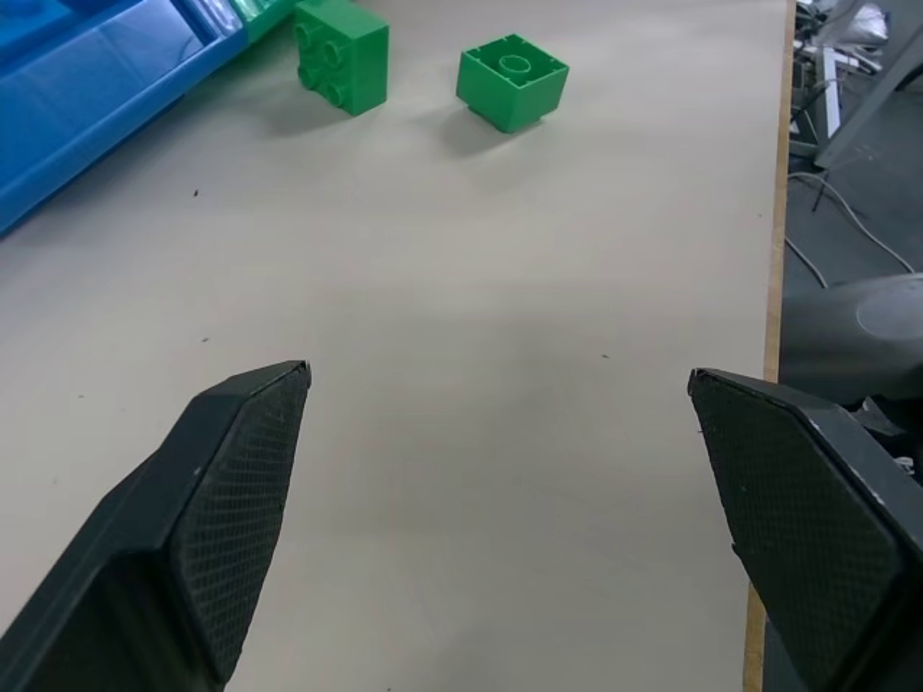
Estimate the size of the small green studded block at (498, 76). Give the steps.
True span ≈ 4.2 cm
Edge pixels: (462, 54), (553, 109)
Span in the image = sqrt((553 - 462)^2 + (109 - 54)^2) = 106 px
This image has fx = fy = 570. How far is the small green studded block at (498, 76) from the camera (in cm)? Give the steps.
Depth = focal length * true span / span in the image = 570 * 4.2 / 106 = 22.6 cm
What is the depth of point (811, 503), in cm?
6.9
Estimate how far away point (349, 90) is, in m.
0.21
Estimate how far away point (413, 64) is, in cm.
24.8
